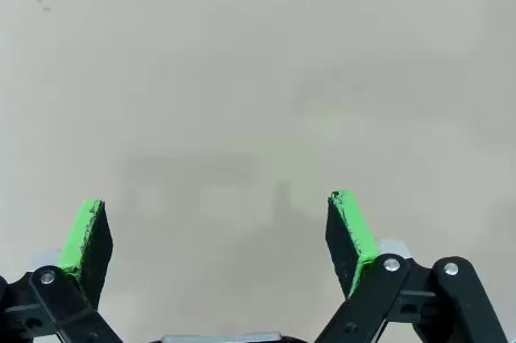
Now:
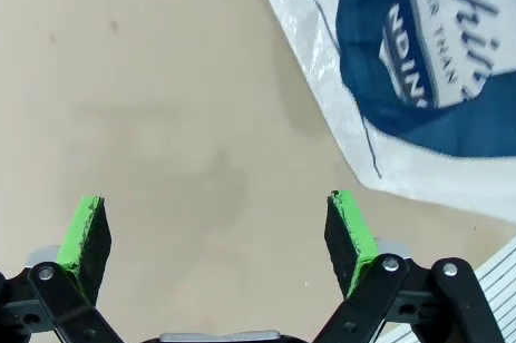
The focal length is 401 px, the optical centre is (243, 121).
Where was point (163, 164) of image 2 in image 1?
[172, 125]
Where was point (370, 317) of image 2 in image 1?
on the gripper
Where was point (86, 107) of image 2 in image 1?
[72, 62]
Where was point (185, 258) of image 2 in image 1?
[210, 259]
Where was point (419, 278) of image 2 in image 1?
on the gripper
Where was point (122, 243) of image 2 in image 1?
[122, 241]
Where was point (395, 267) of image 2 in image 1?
on the gripper
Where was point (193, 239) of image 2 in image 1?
[220, 230]
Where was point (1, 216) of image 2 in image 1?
out of view
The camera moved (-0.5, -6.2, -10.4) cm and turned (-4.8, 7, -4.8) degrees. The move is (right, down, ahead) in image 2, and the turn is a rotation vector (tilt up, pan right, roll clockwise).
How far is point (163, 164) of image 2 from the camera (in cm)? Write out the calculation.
Match in image 1: (172, 125)
Lens distortion: small
Corrected for the turn = (172, 125) rotated by (4.8, -7, 4.8) degrees = (121, 83)
Shift in y = 83 - 164 = -81 px
Pixels from centre = 83 - 121 = -38 px
Depth = (focal length * move down - pixels from centre * move ahead) / shift = (401 * (-6.2) - (-38) * (-10.4)) / (-81) = (-2486.2 - 395.2) / (-81) = -2881.4 / (-81) = 35.6 cm
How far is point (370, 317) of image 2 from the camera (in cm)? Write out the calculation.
Match in image 1: it moves with the camera, so can't triangulate
Depth by eye ~ 8.3 cm
